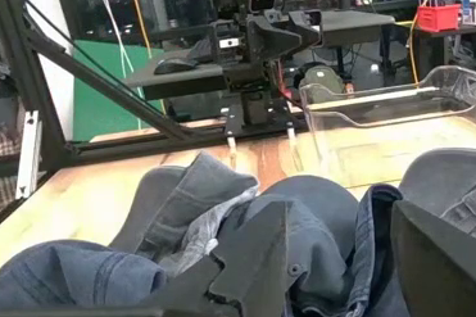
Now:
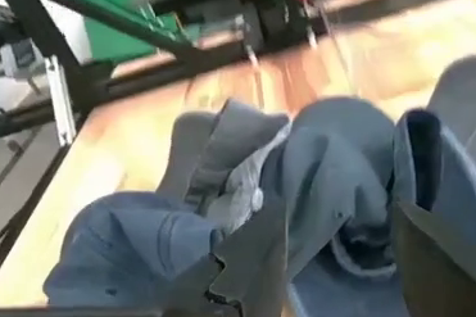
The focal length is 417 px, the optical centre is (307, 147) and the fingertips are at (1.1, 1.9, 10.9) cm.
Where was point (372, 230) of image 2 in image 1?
[326, 300]
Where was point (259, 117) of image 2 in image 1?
[228, 175]
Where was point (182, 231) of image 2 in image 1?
[125, 270]
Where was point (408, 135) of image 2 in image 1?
[371, 208]
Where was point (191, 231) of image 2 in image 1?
[134, 271]
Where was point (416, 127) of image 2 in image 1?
[380, 204]
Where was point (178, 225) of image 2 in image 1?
[122, 263]
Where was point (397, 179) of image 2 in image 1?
[357, 250]
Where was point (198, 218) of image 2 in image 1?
[145, 259]
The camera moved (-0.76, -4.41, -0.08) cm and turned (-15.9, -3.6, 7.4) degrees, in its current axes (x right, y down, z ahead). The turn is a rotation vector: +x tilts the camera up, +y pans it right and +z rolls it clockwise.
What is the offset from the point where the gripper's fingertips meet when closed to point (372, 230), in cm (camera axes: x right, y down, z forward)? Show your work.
Same point in image 1: (326, 300)
Lens distortion: small
Without the rotation = (326, 300) rotated by (15.9, 3.6, -7.4) degrees = (362, 174)
Parallax in y = 174 - 230 = -56 px
Pixels from centre = 174 - 147 = 27 px
Depth = (focal length * move down - pixels from centre * move ahead) / parallax = (417 * (-4.41) - 27 * (-0.08)) / (-56) = (-1838.97 - (-2.16)) / (-56) = -1836.81 / (-56) = 32.8 cm
Right of the camera = (x - centre x) * depth / focal length = (372 - 307) * 32.8 / 417 = 5.1 cm
Down from the camera = (y - centre y) * depth / focal length = (230 - 147) * 32.8 / 417 = 6.5 cm
Offset = (right, down, depth) - fingertips = (5.1, 6.5, 32.8) - (1.1, 1.9, 10.9) = (4.0, 4.6, 21.9) cm
Would the fingertips close on that exact spot? no
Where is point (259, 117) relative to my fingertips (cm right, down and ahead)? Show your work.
Same point in image 1: (228, 175)
Lens distortion: small
Without the rotation = (228, 175) rotated by (15.9, 3.6, -7.4) degrees = (251, 67)
Parallax in y = 67 - 117 = -50 px
Pixels from centre = 67 - 147 = -80 px
Depth = (focal length * move down - pixels from centre * move ahead) / parallax = (417 * (-4.41) - (-80) * (-0.08)) / (-50) = (-1838.97 - 6.4) / (-50) = -1845.37 / (-50) = 36.9 cm
Right of the camera = (x - centre x) * depth / focal length = (259 - 307) * 36.9 / 417 = -4.2 cm
Down from the camera = (y - centre y) * depth / focal length = (117 - 147) * 36.9 / 417 = -2.7 cm
Offset = (right, down, depth) - fingertips = (-4.2, -2.7, 36.9) - (1.1, 1.9, 10.9) = (-5.3, -4.6, 26.0) cm
Would the fingertips close on that exact spot? no
